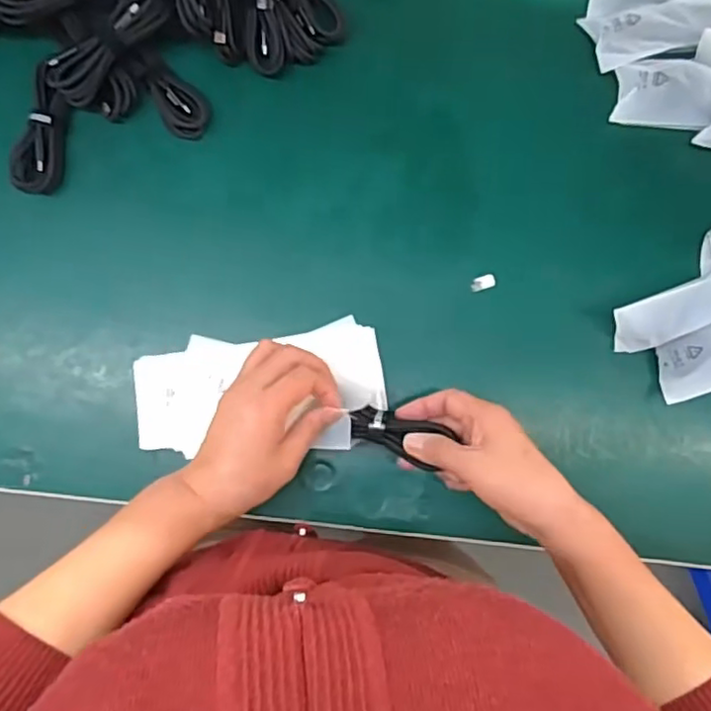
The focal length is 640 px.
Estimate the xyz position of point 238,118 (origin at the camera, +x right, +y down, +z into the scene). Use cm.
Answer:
(-9.8, -20.2, 54.7)

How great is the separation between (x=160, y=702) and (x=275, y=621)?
0.044m

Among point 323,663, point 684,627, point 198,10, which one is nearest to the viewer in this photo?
point 323,663

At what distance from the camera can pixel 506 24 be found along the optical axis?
55.2 centimetres

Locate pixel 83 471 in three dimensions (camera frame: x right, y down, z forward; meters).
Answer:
(-0.216, 0.092, 0.523)

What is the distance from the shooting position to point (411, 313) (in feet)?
1.760

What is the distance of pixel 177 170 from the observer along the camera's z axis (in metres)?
0.542

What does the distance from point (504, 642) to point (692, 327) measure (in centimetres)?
37.4

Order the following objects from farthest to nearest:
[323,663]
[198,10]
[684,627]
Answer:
[198,10] → [684,627] → [323,663]

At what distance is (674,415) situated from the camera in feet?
1.729

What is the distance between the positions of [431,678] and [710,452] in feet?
1.370

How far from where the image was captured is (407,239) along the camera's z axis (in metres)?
0.538

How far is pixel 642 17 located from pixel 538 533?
434mm

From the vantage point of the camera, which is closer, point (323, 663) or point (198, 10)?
point (323, 663)

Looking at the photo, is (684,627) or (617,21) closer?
(684,627)

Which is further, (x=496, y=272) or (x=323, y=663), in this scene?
(x=496, y=272)

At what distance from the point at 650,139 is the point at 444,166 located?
179 mm

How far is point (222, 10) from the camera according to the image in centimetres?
51.2

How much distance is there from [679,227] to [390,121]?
10.63 inches

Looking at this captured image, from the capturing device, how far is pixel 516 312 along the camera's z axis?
1.754ft

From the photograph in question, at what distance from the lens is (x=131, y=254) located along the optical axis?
0.540 m

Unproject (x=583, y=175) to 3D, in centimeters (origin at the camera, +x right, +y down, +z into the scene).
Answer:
(19.8, -15.5, 53.6)

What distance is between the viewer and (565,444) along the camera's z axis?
0.529 meters
